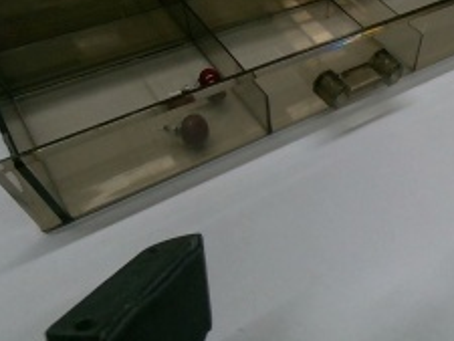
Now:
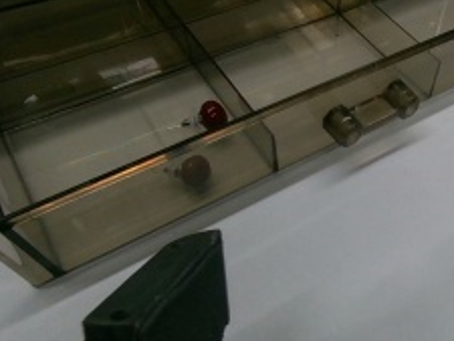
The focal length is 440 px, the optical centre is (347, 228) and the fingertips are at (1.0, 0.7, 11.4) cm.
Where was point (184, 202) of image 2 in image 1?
[184, 159]
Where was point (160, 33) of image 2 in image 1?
[159, 8]
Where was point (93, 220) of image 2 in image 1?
[98, 170]
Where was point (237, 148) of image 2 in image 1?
[233, 113]
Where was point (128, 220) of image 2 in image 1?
[131, 173]
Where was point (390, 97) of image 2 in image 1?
[376, 65]
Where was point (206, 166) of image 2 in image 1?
[205, 126]
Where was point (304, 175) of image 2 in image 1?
[297, 137]
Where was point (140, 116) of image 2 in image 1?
[142, 85]
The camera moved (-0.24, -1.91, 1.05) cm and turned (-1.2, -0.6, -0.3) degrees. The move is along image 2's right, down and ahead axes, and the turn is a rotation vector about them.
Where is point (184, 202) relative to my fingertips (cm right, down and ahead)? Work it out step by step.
In image 1: (184, 159)
Lens distortion: small
Corrected for the turn = (184, 159) rotated by (1.2, 0.6, 0.3) degrees = (189, 149)
Disparity in y = 149 - 202 = -53 px
Pixels from centre = 149 - 228 = -79 px
Depth = (focal length × move down - pixels from centre × move ahead) / disparity = (440 × (-1.91) - (-79) × 1.05) / (-53) = (-840.4 - (-82.95)) / (-53) = -757.45 / (-53) = 14.3 cm
Right of the camera = (x - centre x) × depth / focal length = (184 - 347) × 14.3 / 440 = -5.3 cm
Down from the camera = (y - centre y) × depth / focal length = (202 - 228) × 14.3 / 440 = -0.8 cm
Offset = (right, down, depth) - fingertips = (-5.3, -0.8, 14.3) - (1.0, 0.7, 11.4) = (-6.3, -1.5, 2.9) cm
Would the fingertips close on that exact spot? no
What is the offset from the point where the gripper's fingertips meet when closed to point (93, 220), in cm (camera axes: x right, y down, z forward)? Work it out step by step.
In image 1: (98, 170)
Lens distortion: small
Corrected for the turn = (98, 170) rotated by (1.2, 0.6, 0.3) degrees = (104, 160)
Disparity in y = 160 - 220 = -60 px
Pixels from centre = 160 - 228 = -68 px
Depth = (focal length × move down - pixels from centre × move ahead) / disparity = (440 × (-1.91) - (-68) × 1.05) / (-60) = (-840.4 - (-71.4)) / (-60) = -769 / (-60) = 12.8 cm
Right of the camera = (x - centre x) × depth / focal length = (93 - 347) × 12.8 / 440 = -7.4 cm
Down from the camera = (y - centre y) × depth / focal length = (220 - 228) × 12.8 / 440 = -0.2 cm
Offset = (right, down, depth) - fingertips = (-7.4, -0.2, 12.8) - (1.0, 0.7, 11.4) = (-8.4, -0.9, 1.4) cm
Would the fingertips close on that exact spot? no
